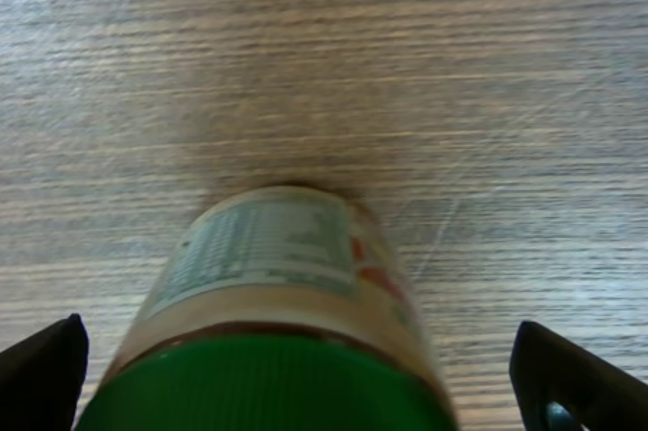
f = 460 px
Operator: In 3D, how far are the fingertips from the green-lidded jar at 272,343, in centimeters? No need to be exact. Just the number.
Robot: 3
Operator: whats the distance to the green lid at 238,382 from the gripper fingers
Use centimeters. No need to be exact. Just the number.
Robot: 4
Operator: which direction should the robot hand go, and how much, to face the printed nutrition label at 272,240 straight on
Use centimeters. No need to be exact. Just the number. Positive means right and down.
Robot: (-1, -2)
